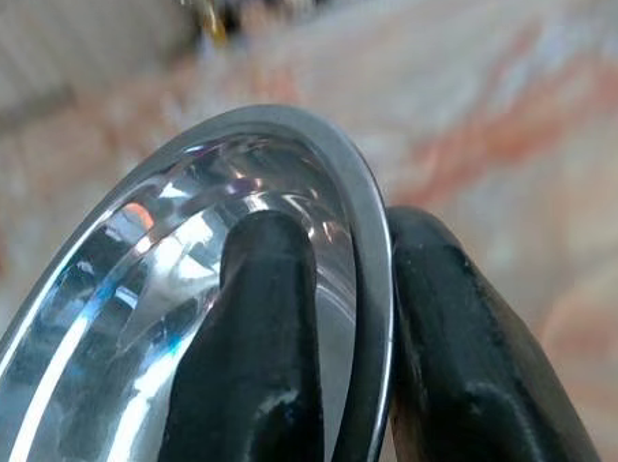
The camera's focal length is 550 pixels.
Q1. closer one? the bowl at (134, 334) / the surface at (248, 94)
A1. The bowl at (134, 334).

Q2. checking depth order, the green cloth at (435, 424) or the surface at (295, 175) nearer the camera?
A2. Not visible.

